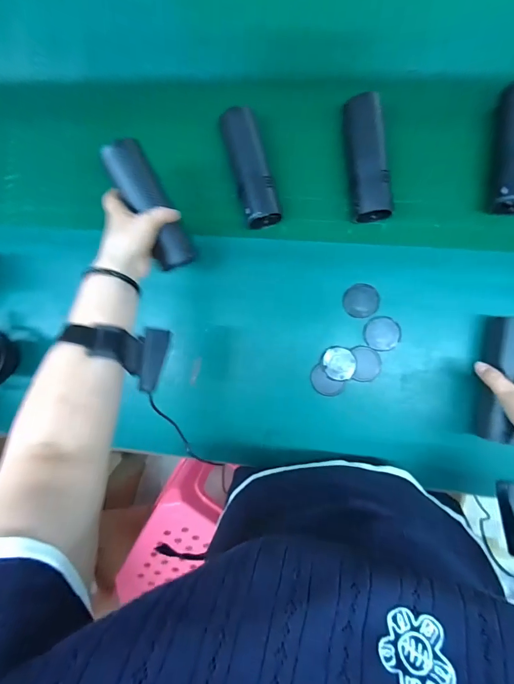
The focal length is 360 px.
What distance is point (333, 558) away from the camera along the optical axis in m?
0.21

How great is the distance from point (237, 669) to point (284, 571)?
0.164ft

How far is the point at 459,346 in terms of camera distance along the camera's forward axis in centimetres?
52.6

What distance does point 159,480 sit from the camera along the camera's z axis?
1305 mm

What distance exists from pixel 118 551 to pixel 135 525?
73 millimetres

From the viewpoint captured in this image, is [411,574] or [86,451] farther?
[86,451]

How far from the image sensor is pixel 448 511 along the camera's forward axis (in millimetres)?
453

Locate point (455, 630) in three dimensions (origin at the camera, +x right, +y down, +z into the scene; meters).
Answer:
(0.103, 0.150, 0.186)

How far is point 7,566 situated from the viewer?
205mm

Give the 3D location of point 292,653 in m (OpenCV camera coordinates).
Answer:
(0.017, 0.148, 0.171)

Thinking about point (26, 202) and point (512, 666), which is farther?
point (26, 202)

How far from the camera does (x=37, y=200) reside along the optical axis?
2.120 ft

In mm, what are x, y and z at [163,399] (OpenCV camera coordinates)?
(-141, 87, 542)

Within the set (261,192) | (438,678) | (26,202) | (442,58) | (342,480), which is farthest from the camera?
(442,58)

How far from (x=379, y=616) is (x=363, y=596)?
0.038 ft

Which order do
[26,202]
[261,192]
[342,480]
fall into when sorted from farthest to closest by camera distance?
1. [26,202]
2. [261,192]
3. [342,480]

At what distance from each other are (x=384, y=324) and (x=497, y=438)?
203 mm

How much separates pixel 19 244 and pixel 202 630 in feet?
2.23

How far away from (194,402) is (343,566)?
1.273 ft

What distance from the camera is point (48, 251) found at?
2.168 ft

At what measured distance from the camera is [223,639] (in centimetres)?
17.3

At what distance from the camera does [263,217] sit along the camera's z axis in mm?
525
